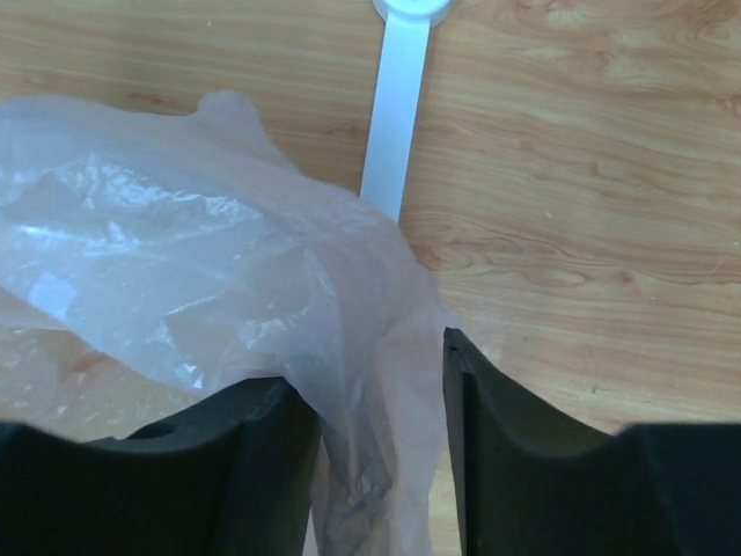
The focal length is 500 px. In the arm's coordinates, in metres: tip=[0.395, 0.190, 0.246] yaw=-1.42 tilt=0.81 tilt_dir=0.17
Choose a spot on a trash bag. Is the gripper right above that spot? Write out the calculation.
Trash bag: pixel (148, 271)
Spot straight below the gripper: (385, 340)
Error right in the picture ≈ -0.047 m
Error up in the picture ≈ 0.023 m
Picture right, in the arm's axes = (cos(yaw), sin(yaw)) = (cos(-1.42), sin(-1.42)) = (0.150, -0.989)
Picture up, in the arm's axes = (-sin(yaw), cos(yaw)) = (0.989, 0.150)
Move = error right · picture right + error up · picture up = -0.047 · (0.150, -0.989) + 0.023 · (0.989, 0.150) = (0.016, 0.050) m
Target = tip + move = (0.395, 0.190) + (0.016, 0.050) = (0.411, 0.240) m
Distance to move = √(0.016² + 0.050²) = 0.052 m
Lined up (within 0.02 m)? 0.052 ≥ 0.02, so no
